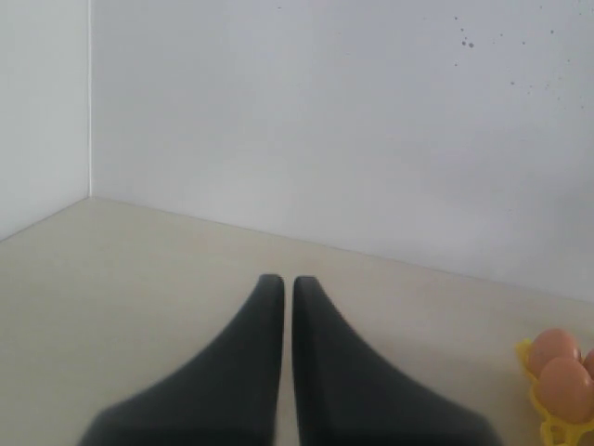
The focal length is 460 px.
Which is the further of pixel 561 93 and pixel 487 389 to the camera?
pixel 561 93

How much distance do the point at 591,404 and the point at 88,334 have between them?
44.3 centimetres

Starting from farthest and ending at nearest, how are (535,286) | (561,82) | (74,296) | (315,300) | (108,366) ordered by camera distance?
(535,286) → (561,82) → (74,296) → (108,366) → (315,300)

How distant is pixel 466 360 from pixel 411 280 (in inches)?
6.93

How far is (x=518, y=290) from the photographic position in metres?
0.672

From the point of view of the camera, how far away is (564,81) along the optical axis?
0.576 metres

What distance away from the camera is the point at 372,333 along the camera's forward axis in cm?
51.1

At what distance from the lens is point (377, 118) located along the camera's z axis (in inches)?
25.11

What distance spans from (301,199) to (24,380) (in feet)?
1.393

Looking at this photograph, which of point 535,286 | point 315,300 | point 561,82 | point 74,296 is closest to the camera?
point 315,300

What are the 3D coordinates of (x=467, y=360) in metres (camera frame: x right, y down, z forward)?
(0.182, 0.166, 0.486)

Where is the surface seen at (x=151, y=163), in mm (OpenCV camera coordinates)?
(-230, -62, 736)

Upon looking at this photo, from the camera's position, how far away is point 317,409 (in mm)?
60

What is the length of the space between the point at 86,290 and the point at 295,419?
11.13 inches

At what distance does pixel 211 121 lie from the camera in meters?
0.688

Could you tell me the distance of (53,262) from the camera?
56.2cm

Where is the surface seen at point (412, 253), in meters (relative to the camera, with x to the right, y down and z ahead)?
(0.179, 0.077, 0.698)

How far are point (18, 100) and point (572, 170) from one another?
0.724 metres

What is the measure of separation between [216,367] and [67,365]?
15.83 inches

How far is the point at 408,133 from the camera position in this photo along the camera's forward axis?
636 millimetres

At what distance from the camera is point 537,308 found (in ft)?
2.055

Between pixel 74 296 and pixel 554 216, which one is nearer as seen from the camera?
pixel 74 296

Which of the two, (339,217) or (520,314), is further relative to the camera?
(339,217)
